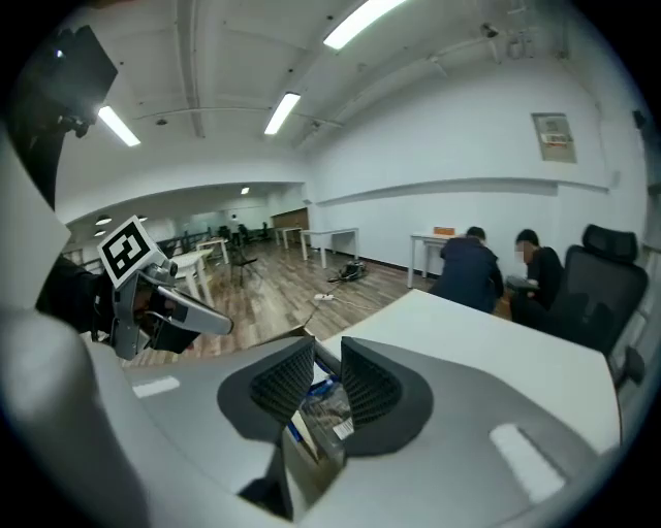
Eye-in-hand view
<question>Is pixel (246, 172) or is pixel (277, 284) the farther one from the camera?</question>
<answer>pixel (246, 172)</answer>
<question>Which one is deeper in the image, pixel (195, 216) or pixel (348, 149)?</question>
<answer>pixel (195, 216)</answer>
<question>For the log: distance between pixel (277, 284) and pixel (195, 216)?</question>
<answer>about 5.24 m</answer>
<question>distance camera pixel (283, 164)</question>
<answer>about 3.91 m</answer>
